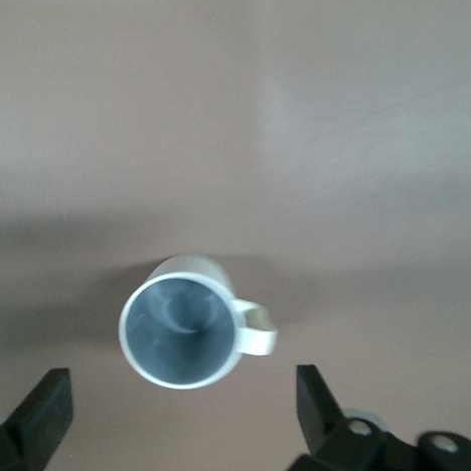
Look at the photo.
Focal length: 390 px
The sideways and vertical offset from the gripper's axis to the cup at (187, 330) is 9 millimeters left and 46 millimeters down.
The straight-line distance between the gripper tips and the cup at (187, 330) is 176 millimeters.
